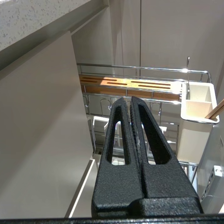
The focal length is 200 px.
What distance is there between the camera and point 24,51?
27.0 centimetres

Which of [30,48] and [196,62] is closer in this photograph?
[30,48]

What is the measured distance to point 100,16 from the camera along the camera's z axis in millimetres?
611

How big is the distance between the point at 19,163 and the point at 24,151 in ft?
0.056

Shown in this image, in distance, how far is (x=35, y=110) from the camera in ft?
0.952

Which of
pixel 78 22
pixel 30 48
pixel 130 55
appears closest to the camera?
pixel 30 48

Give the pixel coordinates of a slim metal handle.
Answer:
[187,71]

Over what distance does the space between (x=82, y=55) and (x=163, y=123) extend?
457 mm

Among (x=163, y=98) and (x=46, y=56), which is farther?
(x=163, y=98)

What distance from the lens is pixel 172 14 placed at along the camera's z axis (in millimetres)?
632

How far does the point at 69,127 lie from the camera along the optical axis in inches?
15.96

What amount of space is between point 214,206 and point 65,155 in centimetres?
47.9

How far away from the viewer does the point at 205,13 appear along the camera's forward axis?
60.9 centimetres

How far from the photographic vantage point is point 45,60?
11.78 inches

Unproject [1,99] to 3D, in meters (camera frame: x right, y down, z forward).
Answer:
(-0.124, -0.014, 0.224)

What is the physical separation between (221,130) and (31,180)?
53.3 cm

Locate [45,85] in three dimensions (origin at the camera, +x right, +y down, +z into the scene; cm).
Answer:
(-10.2, -4.0, 30.7)

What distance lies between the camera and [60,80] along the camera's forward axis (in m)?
0.351
